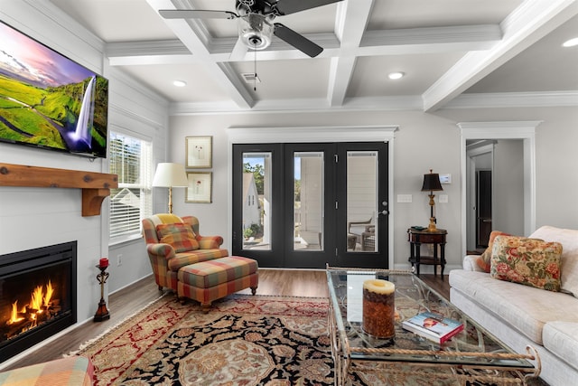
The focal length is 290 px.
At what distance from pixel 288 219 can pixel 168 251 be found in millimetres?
1882

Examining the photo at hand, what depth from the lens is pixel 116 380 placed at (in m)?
1.73

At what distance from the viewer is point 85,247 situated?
2.56 meters

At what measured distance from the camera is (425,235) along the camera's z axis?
3.84 metres

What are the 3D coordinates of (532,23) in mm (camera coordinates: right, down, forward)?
(1813, -1265, 2139)

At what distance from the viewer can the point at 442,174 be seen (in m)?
4.15

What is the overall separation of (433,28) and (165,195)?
4.02 meters

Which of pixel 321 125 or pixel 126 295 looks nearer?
pixel 126 295

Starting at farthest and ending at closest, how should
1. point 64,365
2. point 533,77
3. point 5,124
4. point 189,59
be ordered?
point 533,77 > point 189,59 > point 5,124 > point 64,365

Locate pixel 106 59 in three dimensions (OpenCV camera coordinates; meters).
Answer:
(-1.80, -1.31, 2.82)

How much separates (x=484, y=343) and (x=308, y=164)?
3.28 meters

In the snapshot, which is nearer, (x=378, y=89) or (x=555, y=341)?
(x=555, y=341)

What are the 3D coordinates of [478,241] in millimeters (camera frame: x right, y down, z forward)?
(3969, 1023, 6023)

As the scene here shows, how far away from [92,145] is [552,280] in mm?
3844

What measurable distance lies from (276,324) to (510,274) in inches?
75.4

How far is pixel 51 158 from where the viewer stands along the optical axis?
2.20 m

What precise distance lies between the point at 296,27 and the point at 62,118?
6.62 ft

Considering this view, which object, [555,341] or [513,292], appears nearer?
[555,341]

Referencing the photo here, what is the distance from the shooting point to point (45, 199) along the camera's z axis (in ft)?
7.13

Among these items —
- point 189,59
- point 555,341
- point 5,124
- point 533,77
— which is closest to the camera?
point 555,341

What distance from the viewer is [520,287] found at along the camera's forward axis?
2109 mm

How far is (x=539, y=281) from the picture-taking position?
6.96 feet

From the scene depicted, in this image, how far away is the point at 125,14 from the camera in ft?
7.61
